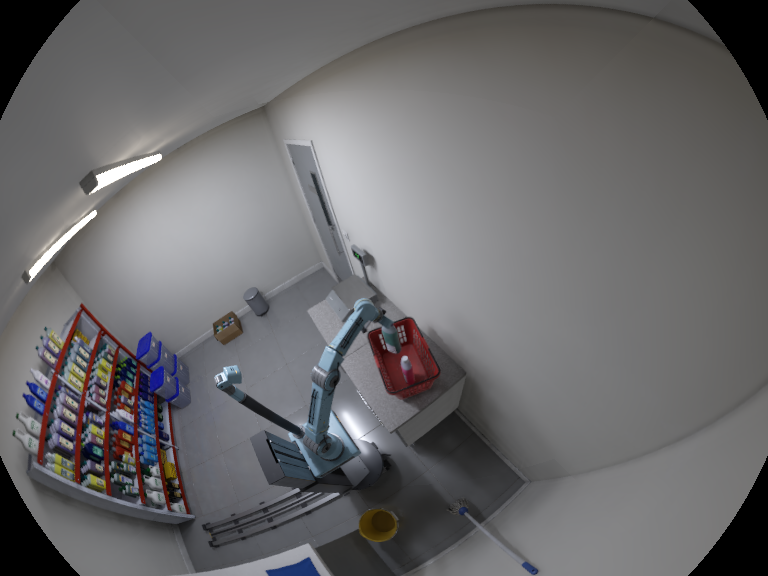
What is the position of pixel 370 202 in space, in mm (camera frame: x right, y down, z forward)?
(-74, -470, 1332)

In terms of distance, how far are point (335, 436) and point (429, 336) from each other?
872mm

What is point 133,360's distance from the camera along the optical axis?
198.9cm

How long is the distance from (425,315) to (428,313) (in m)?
0.057

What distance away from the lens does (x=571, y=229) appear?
47.5 centimetres

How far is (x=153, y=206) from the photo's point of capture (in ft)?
6.358

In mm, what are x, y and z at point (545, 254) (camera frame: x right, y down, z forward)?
(437, -91, 584)

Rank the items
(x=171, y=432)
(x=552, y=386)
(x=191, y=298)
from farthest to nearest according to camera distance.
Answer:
(x=191, y=298) > (x=171, y=432) > (x=552, y=386)

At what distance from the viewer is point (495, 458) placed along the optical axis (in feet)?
5.378

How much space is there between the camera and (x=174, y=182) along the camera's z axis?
1983 millimetres

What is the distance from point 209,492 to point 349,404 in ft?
6.470

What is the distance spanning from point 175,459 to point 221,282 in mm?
2447

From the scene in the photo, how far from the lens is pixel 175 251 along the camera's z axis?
2371mm

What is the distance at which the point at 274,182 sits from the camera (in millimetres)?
2753

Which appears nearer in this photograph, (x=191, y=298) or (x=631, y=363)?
(x=631, y=363)

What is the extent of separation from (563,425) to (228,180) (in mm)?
3591

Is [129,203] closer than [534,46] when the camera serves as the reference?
No

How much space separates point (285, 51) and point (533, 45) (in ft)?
2.077

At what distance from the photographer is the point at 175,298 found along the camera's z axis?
8.616 feet

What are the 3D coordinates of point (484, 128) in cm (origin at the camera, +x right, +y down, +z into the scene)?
(25.9, -41.1, 52.6)

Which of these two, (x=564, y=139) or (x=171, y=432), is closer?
(x=564, y=139)

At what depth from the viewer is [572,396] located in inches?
27.44

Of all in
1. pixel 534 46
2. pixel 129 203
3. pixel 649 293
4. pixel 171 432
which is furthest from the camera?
pixel 171 432
